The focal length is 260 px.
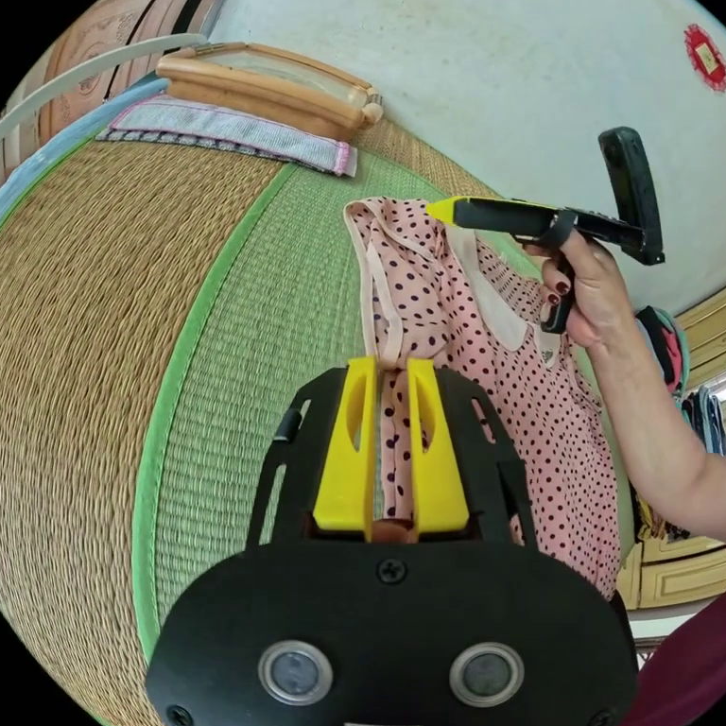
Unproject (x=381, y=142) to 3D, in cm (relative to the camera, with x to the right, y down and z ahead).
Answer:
(2.9, -52.3, 50.4)

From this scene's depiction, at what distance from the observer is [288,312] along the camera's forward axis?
9.15 inches

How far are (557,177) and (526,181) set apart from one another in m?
0.13

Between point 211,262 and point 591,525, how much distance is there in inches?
26.66

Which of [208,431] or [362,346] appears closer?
[208,431]

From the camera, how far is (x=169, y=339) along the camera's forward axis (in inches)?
6.97

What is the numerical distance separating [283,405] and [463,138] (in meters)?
0.93

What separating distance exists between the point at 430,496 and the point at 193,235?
288mm

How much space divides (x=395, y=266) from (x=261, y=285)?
149 millimetres

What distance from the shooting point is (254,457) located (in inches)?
6.84

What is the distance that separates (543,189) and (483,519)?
1.13m

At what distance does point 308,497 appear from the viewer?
0.221 ft

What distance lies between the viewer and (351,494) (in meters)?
0.07

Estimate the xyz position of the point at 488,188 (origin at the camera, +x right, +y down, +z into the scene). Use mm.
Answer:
(418, -613, 741)

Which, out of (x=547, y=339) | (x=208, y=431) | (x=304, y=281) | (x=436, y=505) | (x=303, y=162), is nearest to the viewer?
(x=436, y=505)

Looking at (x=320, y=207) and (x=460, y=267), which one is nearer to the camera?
(x=320, y=207)

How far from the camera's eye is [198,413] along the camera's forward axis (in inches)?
6.60

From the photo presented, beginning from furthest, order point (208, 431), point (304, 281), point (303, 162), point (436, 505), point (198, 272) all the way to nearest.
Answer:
point (303, 162)
point (304, 281)
point (198, 272)
point (208, 431)
point (436, 505)

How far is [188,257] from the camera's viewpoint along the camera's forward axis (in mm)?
206

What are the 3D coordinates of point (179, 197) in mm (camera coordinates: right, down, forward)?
(-208, -181, 222)

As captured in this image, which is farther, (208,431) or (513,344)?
(513,344)

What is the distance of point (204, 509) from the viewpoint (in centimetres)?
14.4

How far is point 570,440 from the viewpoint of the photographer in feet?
1.23
